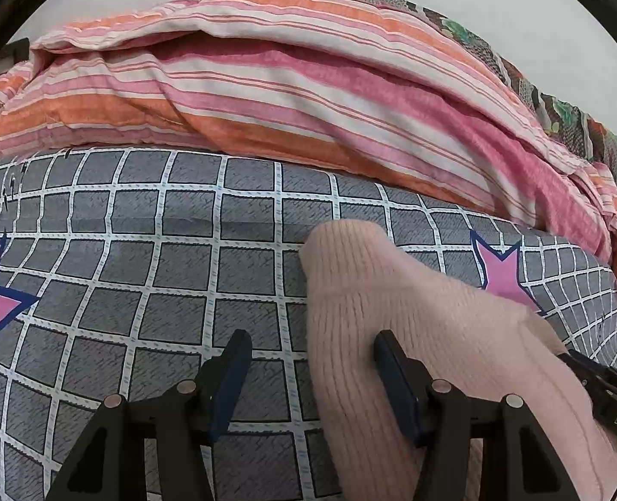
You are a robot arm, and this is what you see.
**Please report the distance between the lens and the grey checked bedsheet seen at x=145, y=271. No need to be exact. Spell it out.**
six inches

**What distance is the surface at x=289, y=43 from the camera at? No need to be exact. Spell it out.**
six inches

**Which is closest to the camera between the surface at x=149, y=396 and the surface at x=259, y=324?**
the surface at x=149, y=396

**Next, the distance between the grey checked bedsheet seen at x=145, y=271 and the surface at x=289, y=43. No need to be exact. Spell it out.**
eight inches

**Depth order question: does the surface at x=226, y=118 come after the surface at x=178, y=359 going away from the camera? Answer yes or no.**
yes

